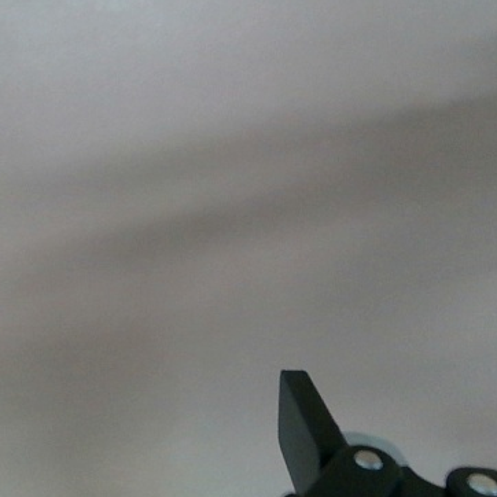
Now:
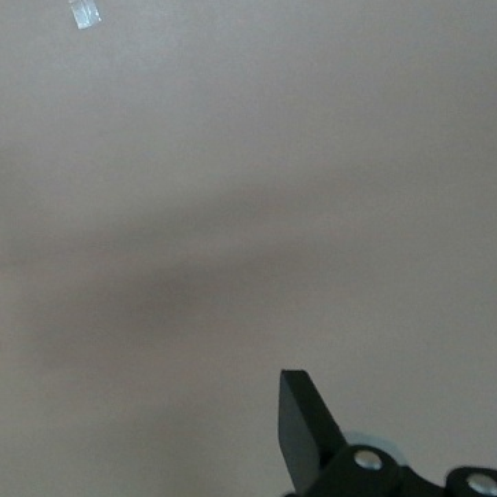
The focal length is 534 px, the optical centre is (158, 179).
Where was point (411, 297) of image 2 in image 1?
[300, 319]
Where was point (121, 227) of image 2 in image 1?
[7, 250]
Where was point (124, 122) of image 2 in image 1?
[6, 144]
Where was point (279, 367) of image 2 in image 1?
[170, 386]
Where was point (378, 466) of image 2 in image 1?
on the gripper
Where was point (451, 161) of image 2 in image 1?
[341, 186]
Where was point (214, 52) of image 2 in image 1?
[99, 73]
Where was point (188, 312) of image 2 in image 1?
[78, 333]
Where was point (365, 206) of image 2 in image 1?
[255, 231]
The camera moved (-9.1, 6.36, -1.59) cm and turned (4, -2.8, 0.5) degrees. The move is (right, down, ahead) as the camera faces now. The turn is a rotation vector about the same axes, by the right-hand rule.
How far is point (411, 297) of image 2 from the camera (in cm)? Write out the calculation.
Match in image 1: (300, 319)
Lens distortion: small
Without the rotation = (300, 319) rotated by (-4, 2.8, -0.5) degrees = (333, 361)
Shift in x = 333 - 411 = -78 px
Pixels from centre = 333 - 158 = 175 px
Depth = (focal length * move right - pixels from centre * move ahead) / shift = (534 * (-9.1) - 175 * (-1.59)) / (-78) = (-4859.4 - (-278.25)) / (-78) = -4581.15 / (-78) = 58.7 cm
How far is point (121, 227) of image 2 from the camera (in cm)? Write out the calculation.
Match in image 1: (7, 250)
Lens distortion: small
Without the rotation = (7, 250) rotated by (-4, 2.8, -0.5) degrees = (34, 288)
Shift in x = 34 - 121 = -87 px
Pixels from centre = 34 - 158 = -124 px
Depth = (focal length * move right - pixels from centre * move ahead) / shift = (534 * (-9.1) - (-124) * (-1.59)) / (-87) = (-4859.4 - 197.16) / (-87) = -5056.56 / (-87) = 58.1 cm
